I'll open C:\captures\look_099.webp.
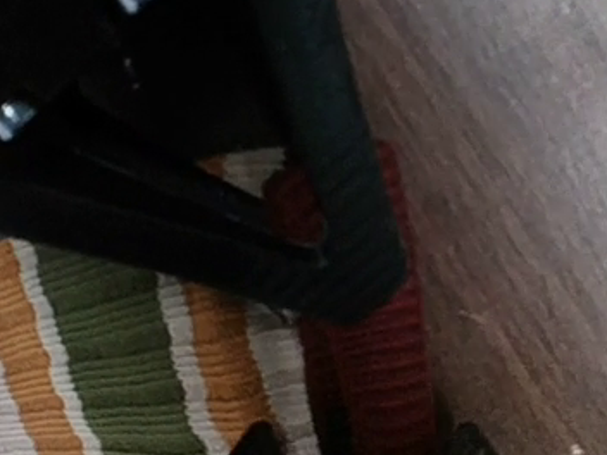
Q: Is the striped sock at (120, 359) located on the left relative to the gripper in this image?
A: Yes
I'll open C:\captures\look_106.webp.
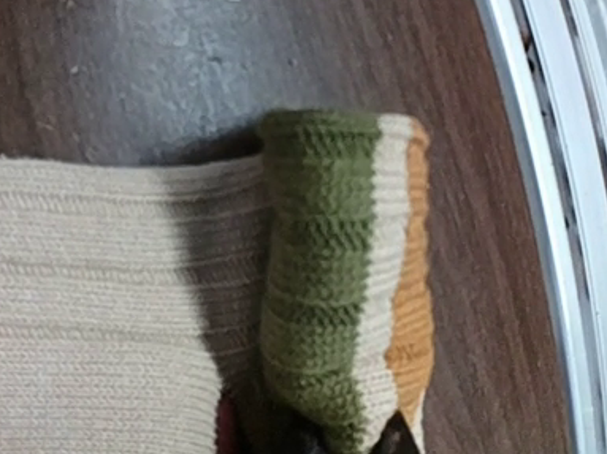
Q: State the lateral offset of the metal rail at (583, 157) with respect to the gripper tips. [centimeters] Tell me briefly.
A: Looks like 8.0 centimetres to the right.
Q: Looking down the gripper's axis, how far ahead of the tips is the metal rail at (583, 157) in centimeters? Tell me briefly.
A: I'd say 9.1 centimetres.
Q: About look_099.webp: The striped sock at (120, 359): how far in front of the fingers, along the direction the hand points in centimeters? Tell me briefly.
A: 2.3 centimetres more.
